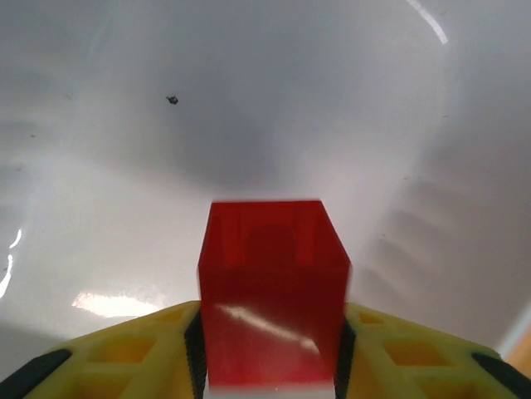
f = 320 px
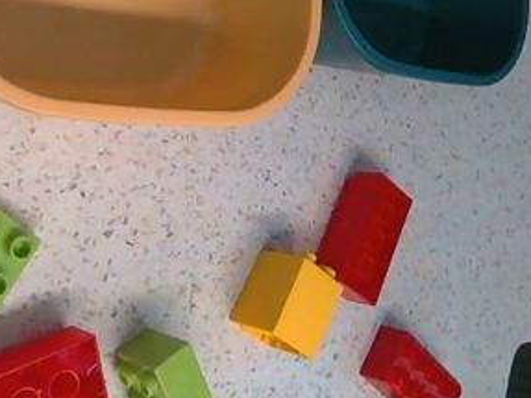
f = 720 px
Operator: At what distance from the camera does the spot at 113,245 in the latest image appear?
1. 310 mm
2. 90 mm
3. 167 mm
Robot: 1. 310 mm
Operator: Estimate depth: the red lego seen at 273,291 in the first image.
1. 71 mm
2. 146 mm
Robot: 1. 71 mm
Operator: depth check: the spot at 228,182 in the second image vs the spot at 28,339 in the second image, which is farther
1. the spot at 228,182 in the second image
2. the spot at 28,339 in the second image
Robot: 1. the spot at 228,182 in the second image
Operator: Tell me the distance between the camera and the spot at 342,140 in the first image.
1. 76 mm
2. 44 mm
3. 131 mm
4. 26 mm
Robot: 3. 131 mm
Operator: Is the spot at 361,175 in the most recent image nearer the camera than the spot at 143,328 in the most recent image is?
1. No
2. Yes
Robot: 1. No
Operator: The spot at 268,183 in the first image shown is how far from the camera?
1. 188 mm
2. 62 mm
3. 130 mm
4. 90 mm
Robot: 3. 130 mm
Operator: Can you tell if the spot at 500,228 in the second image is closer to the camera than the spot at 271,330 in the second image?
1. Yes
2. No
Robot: 2. No
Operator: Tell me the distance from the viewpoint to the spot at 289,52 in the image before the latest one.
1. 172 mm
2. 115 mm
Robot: 2. 115 mm
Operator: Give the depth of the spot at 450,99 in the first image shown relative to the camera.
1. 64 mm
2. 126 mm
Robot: 2. 126 mm
